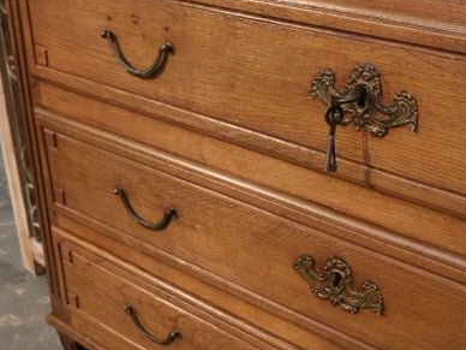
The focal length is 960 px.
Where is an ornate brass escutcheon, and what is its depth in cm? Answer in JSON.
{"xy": [362, 106], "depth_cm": 96.1}
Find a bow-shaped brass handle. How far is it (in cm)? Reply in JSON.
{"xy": [132, 67], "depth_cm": 113.0}
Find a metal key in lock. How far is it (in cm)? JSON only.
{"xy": [333, 123], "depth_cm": 96.3}
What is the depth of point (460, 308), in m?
0.991
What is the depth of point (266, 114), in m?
1.039
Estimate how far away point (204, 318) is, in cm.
126.0
